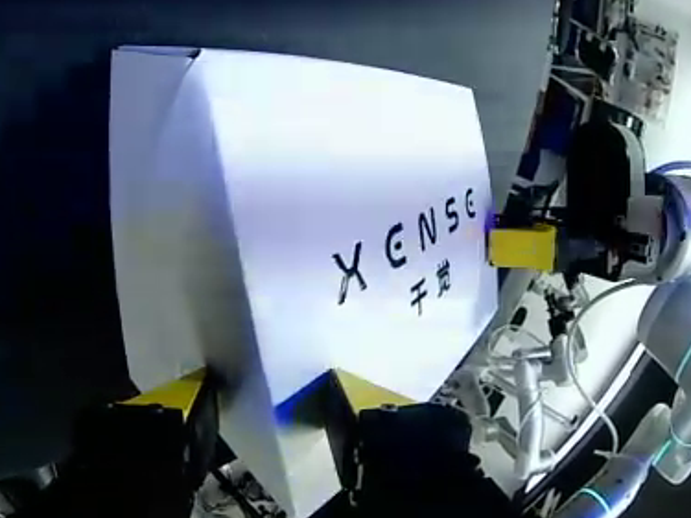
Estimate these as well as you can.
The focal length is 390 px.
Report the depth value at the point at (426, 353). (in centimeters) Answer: Around 16.0 cm.
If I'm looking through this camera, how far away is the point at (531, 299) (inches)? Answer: It's about 166.2 in away.
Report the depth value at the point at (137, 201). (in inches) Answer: It's about 3.9 in away.
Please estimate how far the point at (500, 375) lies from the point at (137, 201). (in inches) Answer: Roughly 82.1 in.
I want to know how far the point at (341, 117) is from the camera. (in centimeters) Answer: Roughly 10.6 cm.
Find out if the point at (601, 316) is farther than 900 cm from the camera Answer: no
